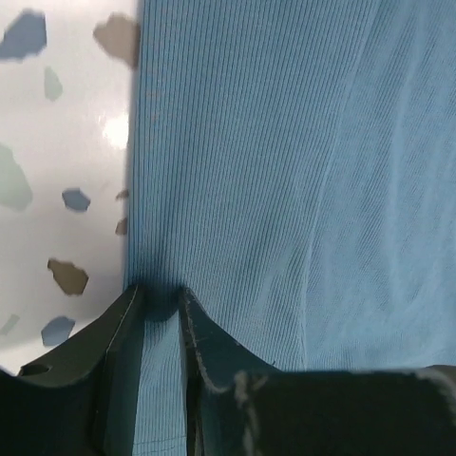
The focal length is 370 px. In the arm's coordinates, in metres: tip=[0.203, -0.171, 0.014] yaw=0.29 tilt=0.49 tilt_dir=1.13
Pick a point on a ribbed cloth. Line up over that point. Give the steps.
Ribbed cloth: at (304, 166)
Where the gripper would land: (155, 283)
Gap right in the picture ≈ 0.066 m
Gap up in the picture ≈ 0.043 m
Picture right, in the arm's axes = (cos(yaw), sin(yaw)) = (cos(0.29), sin(0.29)) = (0.958, 0.286)
Picture up, in the arm's axes = (-sin(yaw), cos(yaw)) = (-0.286, 0.958)
Move = gap right · picture right + gap up · picture up = 0.066 · (0.958, 0.286) + 0.043 · (-0.286, 0.958) = (0.051, 0.060) m
Target = tip + move = (0.203, -0.171) + (0.051, 0.060) = (0.254, -0.111) m
Length of the move = √(0.051² + 0.060²) = 0.079 m
Lined up before the move (within 0.02 m)? 0.079 ≥ 0.02, so no
